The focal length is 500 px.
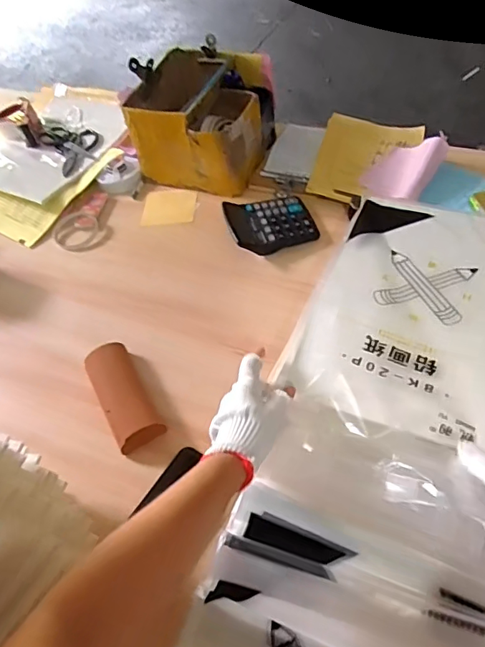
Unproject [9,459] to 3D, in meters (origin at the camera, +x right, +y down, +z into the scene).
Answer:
(-0.216, 0.126, 0.461)

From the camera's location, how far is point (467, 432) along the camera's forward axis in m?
0.52

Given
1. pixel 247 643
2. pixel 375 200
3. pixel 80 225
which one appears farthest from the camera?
pixel 80 225

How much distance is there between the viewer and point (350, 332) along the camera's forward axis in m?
0.62

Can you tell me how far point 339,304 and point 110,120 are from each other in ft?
2.83

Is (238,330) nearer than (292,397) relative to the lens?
No

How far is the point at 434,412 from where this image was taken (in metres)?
0.54

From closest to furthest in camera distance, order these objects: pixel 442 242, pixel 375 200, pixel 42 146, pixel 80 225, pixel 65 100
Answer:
pixel 442 242
pixel 375 200
pixel 80 225
pixel 42 146
pixel 65 100

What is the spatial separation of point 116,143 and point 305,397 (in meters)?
0.79

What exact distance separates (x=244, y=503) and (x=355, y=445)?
146 millimetres

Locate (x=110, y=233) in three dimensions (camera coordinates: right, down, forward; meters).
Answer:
(-0.246, -0.167, 0.923)

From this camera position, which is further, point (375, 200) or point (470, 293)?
point (375, 200)

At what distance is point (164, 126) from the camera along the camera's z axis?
0.88 metres

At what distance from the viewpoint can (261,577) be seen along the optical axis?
516mm

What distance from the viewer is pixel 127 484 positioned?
0.70 m

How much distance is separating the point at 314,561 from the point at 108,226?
0.68 m

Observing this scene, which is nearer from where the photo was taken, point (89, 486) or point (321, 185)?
point (89, 486)

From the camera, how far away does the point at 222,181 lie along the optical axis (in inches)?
35.59

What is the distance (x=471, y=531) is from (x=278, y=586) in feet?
0.65

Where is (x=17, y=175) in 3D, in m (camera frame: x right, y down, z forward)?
(-0.495, -0.326, 1.096)

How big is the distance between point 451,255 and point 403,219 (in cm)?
10.4

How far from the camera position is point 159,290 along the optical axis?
2.617 ft

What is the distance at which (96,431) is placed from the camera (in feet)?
2.30
